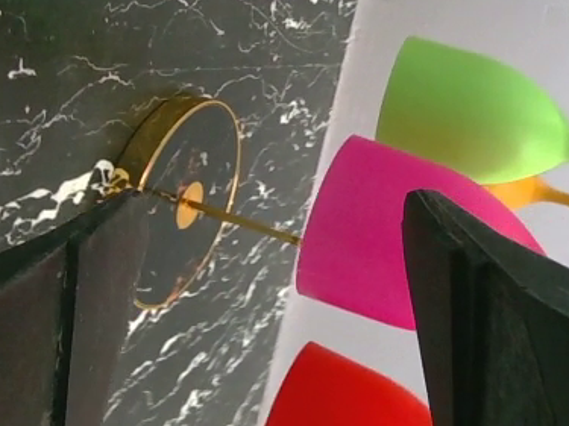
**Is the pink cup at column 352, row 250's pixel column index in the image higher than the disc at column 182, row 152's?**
Yes

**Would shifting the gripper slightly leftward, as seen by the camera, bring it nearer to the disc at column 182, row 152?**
Yes

